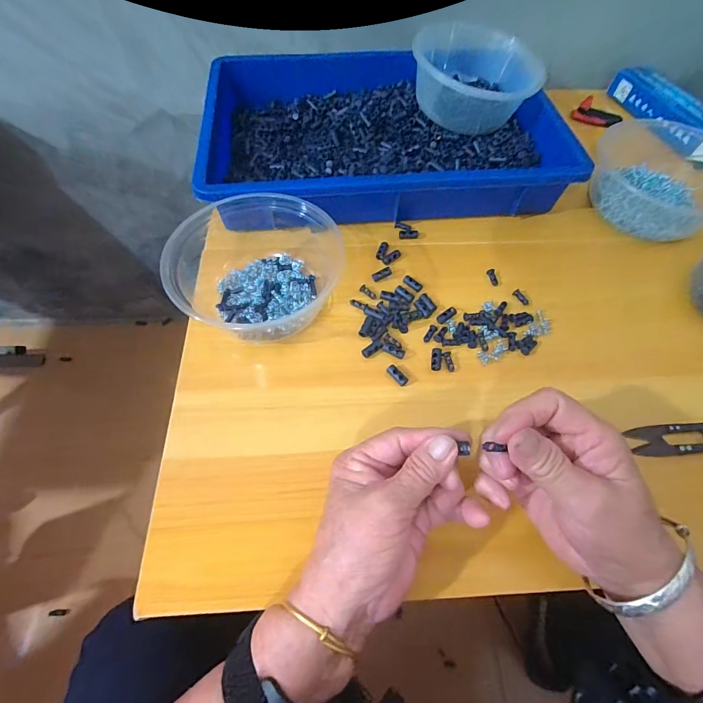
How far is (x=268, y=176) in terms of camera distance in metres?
0.400

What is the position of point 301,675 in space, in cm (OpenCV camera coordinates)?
(-2.4, 15.6, 18.4)

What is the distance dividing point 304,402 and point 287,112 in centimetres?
37.0

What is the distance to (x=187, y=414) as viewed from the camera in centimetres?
28.9

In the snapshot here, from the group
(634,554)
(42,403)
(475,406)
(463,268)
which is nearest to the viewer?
(634,554)

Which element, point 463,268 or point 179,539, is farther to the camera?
point 463,268

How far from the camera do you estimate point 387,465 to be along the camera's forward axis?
0.745 ft

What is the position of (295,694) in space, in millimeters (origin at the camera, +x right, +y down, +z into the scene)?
(-27, 164, 183)

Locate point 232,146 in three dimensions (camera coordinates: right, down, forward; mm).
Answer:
(-136, -235, 438)

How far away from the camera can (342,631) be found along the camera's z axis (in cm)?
19.0

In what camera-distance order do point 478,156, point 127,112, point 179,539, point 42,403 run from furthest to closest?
point 42,403, point 127,112, point 478,156, point 179,539

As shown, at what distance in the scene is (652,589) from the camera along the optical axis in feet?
0.622

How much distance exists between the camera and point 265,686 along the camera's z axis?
0.602ft

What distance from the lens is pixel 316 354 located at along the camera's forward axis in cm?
32.5

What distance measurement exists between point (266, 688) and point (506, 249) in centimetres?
38.3

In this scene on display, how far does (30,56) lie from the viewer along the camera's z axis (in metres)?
0.504

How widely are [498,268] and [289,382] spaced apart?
225mm

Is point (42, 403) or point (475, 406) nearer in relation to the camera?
point (475, 406)

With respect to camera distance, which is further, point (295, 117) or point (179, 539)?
point (295, 117)

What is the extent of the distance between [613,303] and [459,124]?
0.266 metres

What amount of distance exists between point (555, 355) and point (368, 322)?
0.159 m

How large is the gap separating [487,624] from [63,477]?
0.842 meters

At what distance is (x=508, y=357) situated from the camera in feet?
1.048
